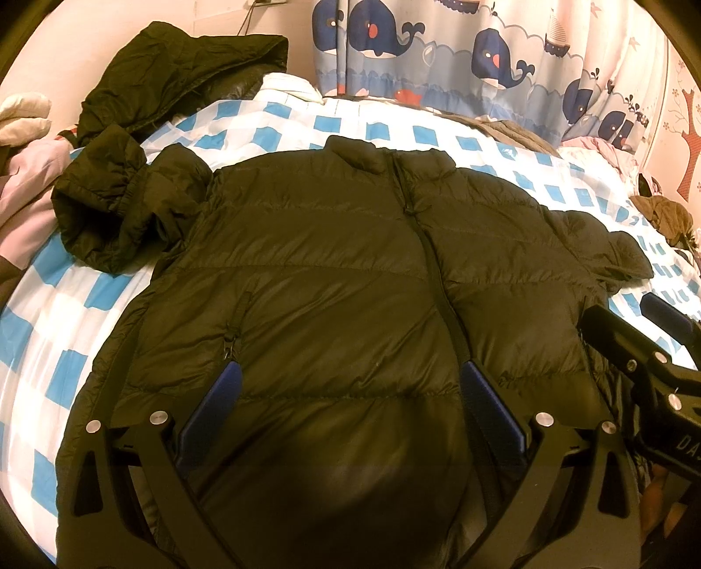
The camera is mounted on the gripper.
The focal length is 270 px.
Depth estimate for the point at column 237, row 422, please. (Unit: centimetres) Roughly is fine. 13
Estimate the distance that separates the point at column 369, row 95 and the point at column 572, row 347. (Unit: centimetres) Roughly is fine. 98
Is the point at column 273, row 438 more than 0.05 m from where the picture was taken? Yes
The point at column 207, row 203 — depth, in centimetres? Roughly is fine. 26
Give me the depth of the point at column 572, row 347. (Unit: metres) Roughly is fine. 0.17
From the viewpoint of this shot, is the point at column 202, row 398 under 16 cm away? Yes
